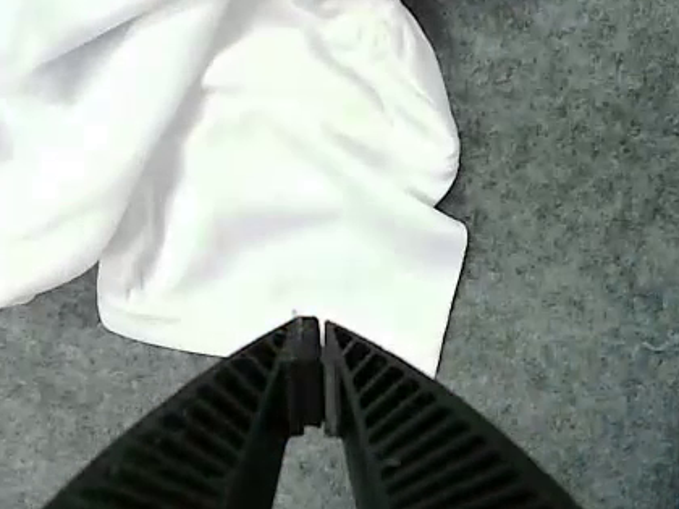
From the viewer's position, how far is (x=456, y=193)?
0.231 m

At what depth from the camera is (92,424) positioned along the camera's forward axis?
0.818ft

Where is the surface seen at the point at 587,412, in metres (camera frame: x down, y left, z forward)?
(0.053, -0.084, 0.250)

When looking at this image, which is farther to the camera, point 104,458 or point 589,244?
point 589,244

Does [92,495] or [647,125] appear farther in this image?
[647,125]

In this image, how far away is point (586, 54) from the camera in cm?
22.0

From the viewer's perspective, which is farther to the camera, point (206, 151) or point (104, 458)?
point (206, 151)

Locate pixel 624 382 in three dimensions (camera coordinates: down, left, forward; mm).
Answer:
(43, -96, 248)

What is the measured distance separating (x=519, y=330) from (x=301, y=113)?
100mm

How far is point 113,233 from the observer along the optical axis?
0.231 m

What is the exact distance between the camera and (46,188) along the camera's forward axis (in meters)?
0.210

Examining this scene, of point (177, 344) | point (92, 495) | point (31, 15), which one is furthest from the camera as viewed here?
point (177, 344)

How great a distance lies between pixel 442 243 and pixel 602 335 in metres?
0.063

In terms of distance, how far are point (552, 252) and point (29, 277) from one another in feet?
0.517

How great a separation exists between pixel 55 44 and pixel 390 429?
161 mm

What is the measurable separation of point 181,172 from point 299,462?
0.348ft

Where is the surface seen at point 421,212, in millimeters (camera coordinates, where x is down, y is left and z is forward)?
(-13, -26, 228)

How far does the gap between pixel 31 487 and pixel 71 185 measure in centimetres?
11.2

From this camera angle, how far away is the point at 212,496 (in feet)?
0.294

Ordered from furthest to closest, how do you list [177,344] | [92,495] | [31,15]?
1. [177,344]
2. [31,15]
3. [92,495]

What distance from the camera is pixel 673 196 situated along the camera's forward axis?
232mm

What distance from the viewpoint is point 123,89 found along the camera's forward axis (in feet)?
0.704

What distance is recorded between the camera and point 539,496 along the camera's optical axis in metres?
0.087
